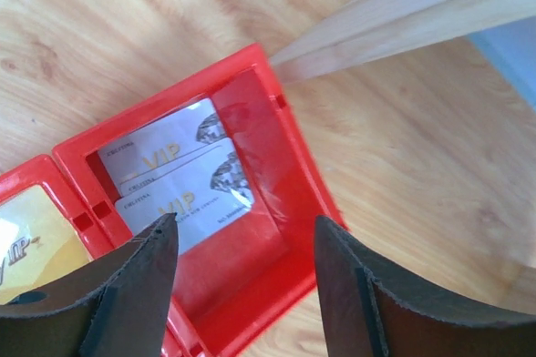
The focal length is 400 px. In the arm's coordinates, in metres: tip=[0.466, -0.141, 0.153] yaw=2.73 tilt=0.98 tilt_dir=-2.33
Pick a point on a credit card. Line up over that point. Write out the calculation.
Credit card: pixel (17, 248)
Where the gripper would land: (155, 203)
Gap right in the image ≈ -0.082 m
Gap up in the image ≈ -0.026 m
Image right, in the arm's axes = (cos(yaw), sin(yaw)) = (cos(2.73), sin(2.73)) = (-0.916, 0.400)
Image up, in the arm's axes = (-sin(yaw), cos(yaw)) = (-0.400, -0.916)
Move = gap right × image right + gap up × image up = -0.082 × (-0.916, 0.400) + (-0.026) × (-0.400, -0.916) = (0.086, -0.009) m
Target = tip + move = (0.466, -0.141) + (0.086, -0.009) = (0.552, -0.150) m
Distance to move = √(0.086² + (-0.009)²) = 0.086 m
Lined up to begin with (within 0.02 m)? 0.086 ≥ 0.02, so no
